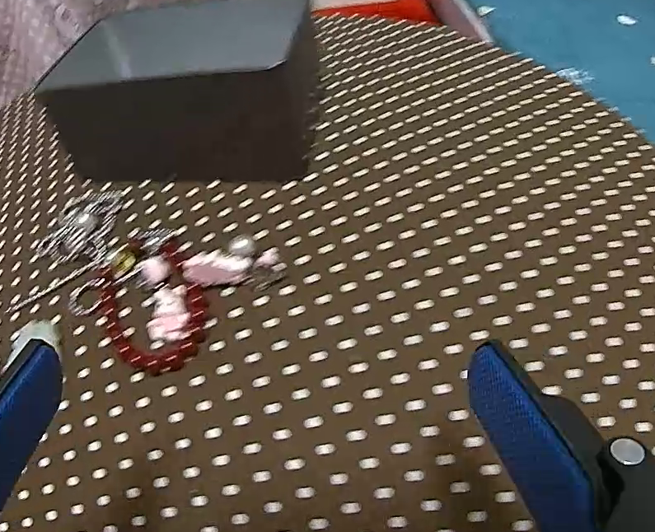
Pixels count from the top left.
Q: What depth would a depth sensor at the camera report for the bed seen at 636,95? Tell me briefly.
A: 719 mm.
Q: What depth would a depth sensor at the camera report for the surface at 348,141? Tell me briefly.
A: 276 mm.
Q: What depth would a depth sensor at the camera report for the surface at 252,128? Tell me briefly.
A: 234 mm.
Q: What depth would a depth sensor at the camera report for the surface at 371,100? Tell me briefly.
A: 299 mm.
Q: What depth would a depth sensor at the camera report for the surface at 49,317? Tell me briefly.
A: 218 mm.
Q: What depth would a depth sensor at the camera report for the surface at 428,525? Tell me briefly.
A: 152 mm.
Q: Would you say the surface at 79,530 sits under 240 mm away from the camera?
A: Yes.
